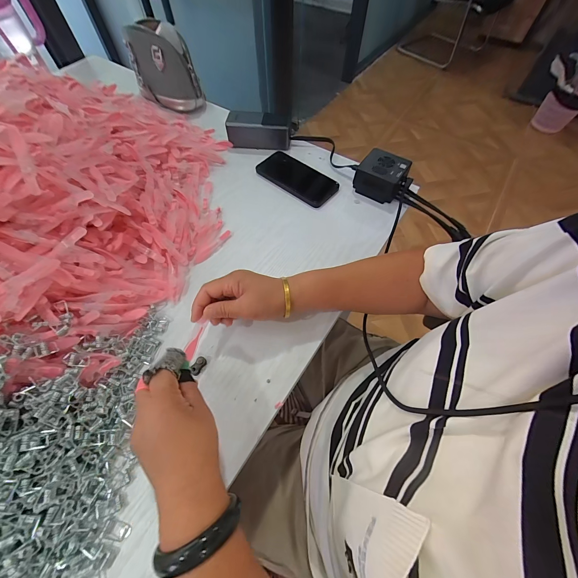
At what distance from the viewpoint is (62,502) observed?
0.265 metres

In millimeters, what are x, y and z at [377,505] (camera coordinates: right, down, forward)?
(67, 164, 204)

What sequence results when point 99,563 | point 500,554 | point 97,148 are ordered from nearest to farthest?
point 500,554, point 99,563, point 97,148

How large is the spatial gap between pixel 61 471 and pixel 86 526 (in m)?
0.058

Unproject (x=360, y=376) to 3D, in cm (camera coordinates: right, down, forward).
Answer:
(10.9, 13.4, 41.3)

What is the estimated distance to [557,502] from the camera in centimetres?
13.8

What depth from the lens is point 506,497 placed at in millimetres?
150

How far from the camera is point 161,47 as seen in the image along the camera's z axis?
0.537 meters

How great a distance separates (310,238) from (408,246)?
1.176 meters

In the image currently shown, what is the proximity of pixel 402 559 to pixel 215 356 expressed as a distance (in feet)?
0.870

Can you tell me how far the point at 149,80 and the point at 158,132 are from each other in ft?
0.602

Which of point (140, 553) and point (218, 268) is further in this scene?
point (218, 268)

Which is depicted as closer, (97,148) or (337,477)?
(337,477)

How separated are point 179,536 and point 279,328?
0.740ft

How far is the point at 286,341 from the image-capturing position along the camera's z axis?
1.195ft

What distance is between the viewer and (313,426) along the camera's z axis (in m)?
0.424

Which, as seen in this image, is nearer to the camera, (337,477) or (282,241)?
(337,477)

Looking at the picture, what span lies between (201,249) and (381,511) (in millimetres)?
389

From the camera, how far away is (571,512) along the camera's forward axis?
0.135 meters

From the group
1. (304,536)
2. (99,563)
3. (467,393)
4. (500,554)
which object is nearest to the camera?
(500,554)

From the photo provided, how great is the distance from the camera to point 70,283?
32.7cm

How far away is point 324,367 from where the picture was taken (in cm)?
49.0

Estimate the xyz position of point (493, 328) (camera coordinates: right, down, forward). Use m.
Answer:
(0.169, 0.033, 0.223)
